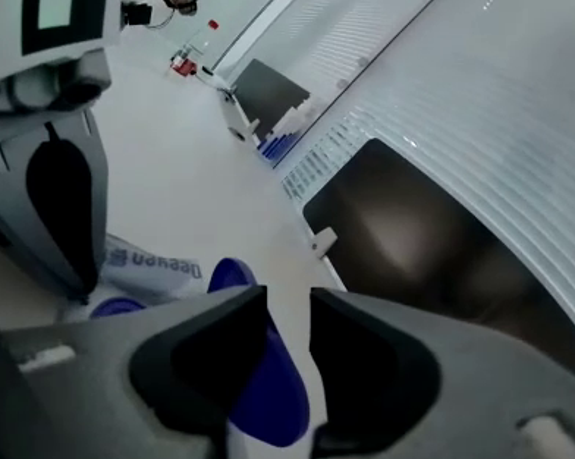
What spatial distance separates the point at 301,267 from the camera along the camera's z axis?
371 mm

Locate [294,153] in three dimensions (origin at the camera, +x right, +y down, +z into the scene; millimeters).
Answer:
(19, -221, 617)

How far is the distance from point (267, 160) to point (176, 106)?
296 millimetres

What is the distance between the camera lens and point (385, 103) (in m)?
0.444

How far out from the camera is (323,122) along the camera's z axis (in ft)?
1.859

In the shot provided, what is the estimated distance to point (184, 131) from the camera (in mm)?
394

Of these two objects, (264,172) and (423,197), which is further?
(264,172)

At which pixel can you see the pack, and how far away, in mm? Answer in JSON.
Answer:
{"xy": [154, 264], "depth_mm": 164}

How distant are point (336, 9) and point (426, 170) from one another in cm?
87.0

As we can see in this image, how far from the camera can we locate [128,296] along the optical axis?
142 mm

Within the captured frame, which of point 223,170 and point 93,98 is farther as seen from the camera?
point 223,170

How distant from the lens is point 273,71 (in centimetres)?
79.2

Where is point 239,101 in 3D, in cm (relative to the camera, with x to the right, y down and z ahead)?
(-23.5, -60.3, 92.8)

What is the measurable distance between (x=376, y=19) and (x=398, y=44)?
0.189 m

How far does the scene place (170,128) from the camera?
0.364m

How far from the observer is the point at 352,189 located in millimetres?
420

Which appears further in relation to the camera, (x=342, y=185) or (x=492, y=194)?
(x=342, y=185)

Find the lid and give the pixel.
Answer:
(270,383)

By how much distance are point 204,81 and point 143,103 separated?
2.121ft
